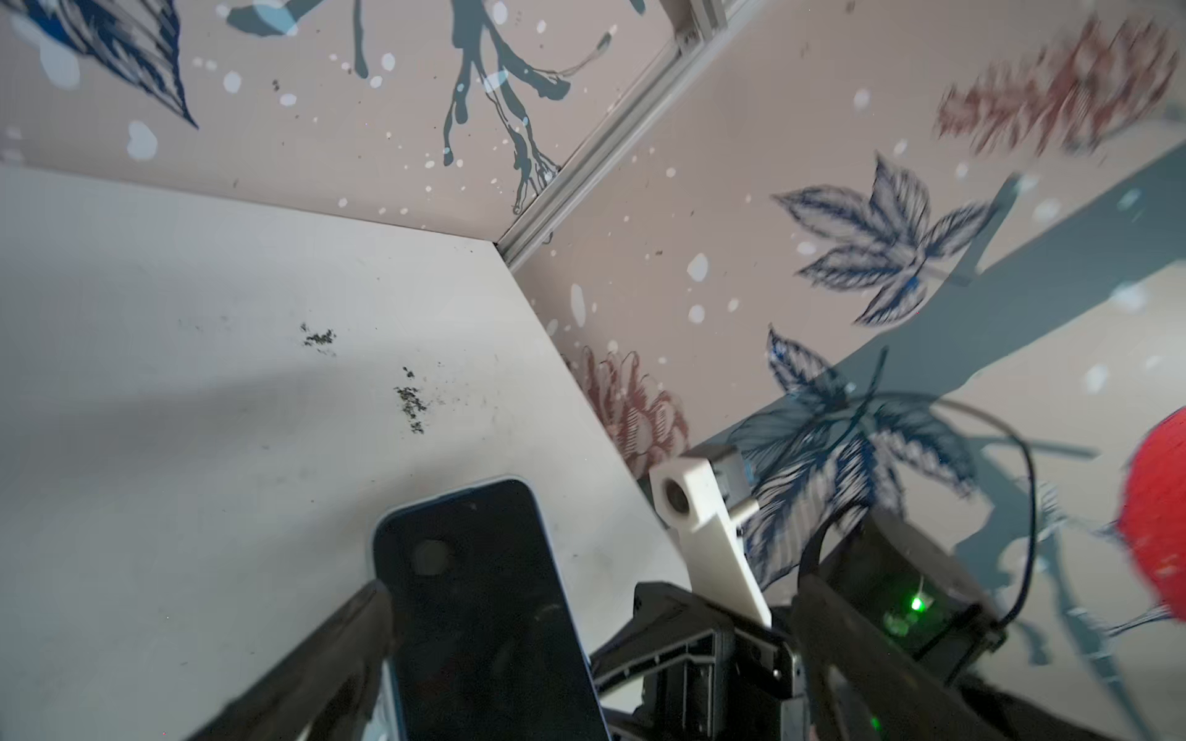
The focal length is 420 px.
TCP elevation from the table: 24.1 centimeters
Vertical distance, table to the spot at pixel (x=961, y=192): 49.3 centimeters
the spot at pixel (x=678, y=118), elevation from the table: 31.6 centimeters
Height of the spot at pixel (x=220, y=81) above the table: 8.0 centimeters
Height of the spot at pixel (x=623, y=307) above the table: 10.4 centimeters
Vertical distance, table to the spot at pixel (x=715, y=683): 19.1 centimeters
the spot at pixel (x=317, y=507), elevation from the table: 0.0 centimeters
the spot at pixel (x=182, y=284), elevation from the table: 0.0 centimeters
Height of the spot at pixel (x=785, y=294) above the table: 30.0 centimeters
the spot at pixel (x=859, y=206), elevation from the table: 41.6 centimeters
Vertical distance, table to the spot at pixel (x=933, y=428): 34.6 centimeters
